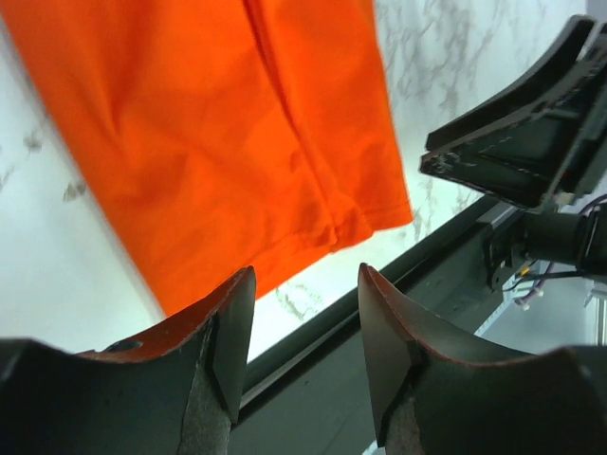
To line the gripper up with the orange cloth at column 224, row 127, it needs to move 4.4 cm to the left.
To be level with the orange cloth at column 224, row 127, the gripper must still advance 9.0 cm.
